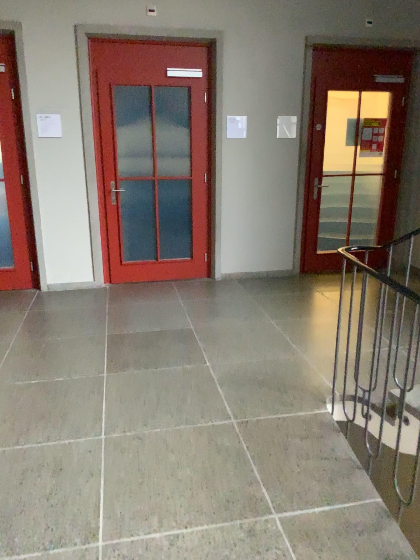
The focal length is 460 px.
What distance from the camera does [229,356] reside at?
10.7 ft

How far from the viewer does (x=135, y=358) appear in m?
3.21

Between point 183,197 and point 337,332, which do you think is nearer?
point 337,332

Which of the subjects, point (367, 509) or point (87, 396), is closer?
point (367, 509)

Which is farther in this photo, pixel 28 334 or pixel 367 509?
pixel 28 334

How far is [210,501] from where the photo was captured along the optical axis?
1.93 metres

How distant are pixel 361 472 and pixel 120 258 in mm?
3371

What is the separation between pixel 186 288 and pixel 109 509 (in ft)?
9.72

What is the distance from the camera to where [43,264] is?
4656 millimetres

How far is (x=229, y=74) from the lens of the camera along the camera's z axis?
459 cm

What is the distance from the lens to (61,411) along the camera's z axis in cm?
256

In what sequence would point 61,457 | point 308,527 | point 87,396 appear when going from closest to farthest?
point 308,527 < point 61,457 < point 87,396

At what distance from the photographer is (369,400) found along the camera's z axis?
247cm

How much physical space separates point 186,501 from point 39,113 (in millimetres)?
3732

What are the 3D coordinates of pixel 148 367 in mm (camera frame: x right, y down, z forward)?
(-406, 630, 3090)

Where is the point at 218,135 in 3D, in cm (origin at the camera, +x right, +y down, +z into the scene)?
(10, -142, 471)

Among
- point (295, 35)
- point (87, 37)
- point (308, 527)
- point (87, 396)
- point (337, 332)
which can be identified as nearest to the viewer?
point (308, 527)

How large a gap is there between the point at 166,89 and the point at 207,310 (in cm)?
224

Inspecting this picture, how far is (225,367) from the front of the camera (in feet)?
10.2

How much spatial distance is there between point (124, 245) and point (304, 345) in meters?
2.29

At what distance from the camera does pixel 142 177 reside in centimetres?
471

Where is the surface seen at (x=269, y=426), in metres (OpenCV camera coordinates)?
(0.32, 0.81, 2.44)

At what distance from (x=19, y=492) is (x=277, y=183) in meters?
3.87
